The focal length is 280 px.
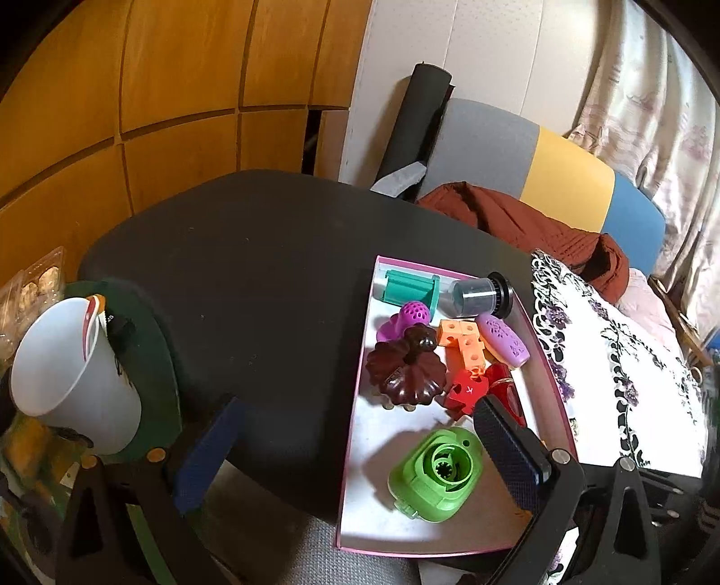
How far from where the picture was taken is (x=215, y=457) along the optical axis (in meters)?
0.077

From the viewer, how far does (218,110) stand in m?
0.516

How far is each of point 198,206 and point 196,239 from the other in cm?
13.6

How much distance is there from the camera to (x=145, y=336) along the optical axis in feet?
0.717

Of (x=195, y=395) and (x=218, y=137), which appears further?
(x=218, y=137)

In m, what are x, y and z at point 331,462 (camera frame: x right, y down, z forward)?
(-0.018, 0.104, 0.173)

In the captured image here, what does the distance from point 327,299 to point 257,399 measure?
13.3 cm

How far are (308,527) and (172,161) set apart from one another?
74.2 cm

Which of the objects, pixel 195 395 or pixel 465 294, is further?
pixel 465 294

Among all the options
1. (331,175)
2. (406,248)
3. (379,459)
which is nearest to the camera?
(379,459)

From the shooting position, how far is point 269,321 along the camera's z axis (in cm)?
26.0

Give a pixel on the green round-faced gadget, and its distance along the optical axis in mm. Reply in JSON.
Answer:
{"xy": [434, 475], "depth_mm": 132}

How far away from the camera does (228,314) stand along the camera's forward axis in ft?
0.848

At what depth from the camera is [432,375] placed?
0.197 m

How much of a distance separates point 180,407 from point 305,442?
0.108 m

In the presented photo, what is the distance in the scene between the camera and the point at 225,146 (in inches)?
24.48

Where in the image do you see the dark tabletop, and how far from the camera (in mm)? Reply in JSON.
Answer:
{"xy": [252, 270], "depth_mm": 313}

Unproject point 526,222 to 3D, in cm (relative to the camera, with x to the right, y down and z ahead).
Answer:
(52.4, -28.7, 70.5)

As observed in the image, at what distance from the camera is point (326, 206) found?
1.558 feet
